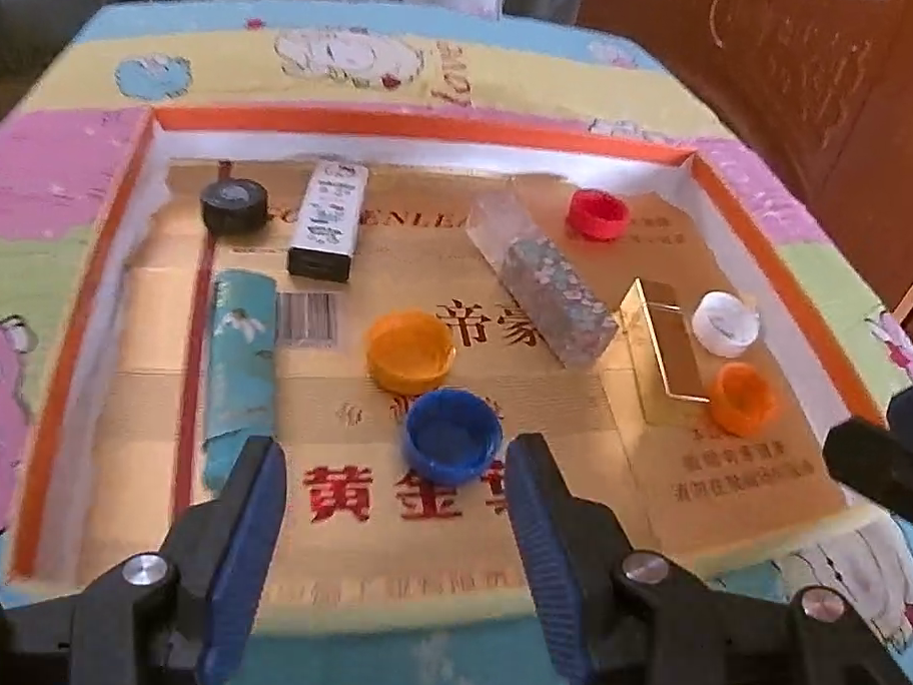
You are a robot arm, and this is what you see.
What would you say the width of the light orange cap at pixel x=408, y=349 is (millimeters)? Just about 32 mm.
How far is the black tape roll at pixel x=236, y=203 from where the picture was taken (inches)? 10 in or so.
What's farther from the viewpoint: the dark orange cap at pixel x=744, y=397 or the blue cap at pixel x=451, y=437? That would be the dark orange cap.
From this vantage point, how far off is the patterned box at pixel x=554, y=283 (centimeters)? About 23 cm from the camera.
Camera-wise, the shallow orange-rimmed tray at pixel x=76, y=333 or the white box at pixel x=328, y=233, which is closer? I'd say the shallow orange-rimmed tray.
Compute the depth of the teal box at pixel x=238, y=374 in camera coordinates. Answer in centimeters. 19 cm or so.
